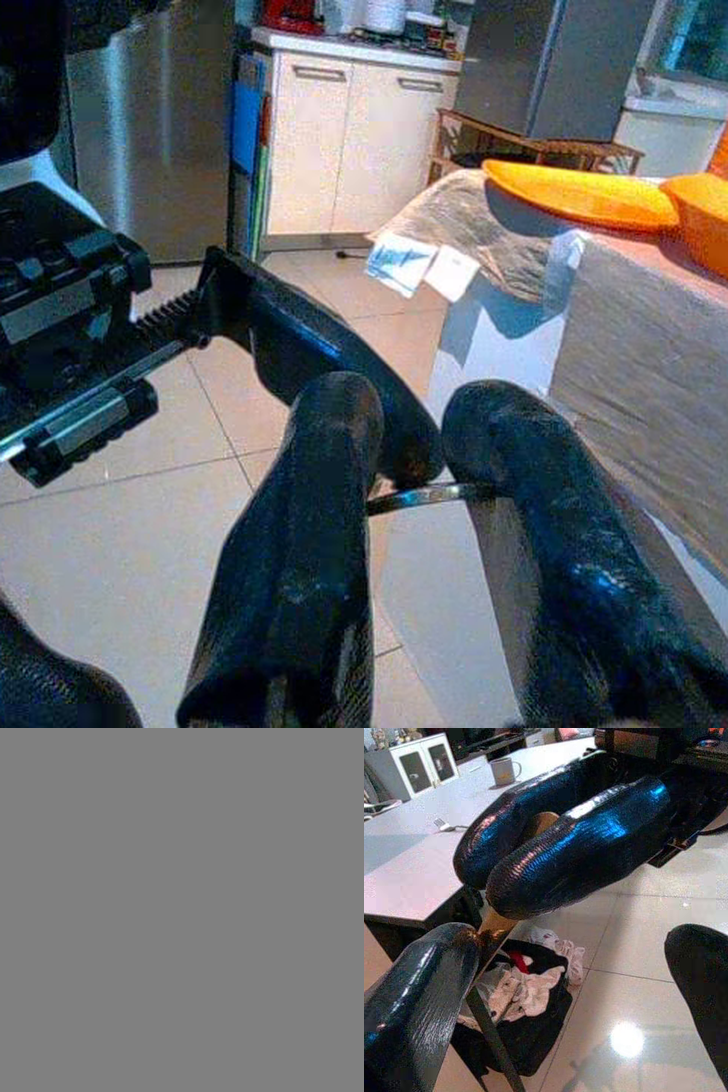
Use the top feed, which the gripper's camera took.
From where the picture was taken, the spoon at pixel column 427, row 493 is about 9.1 cm away.
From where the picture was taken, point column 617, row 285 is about 55.0 cm away.
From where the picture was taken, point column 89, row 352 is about 13.7 cm away.
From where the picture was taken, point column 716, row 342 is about 47.6 cm away.
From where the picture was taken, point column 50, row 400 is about 13.3 cm away.
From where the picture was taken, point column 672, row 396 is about 52.3 cm away.
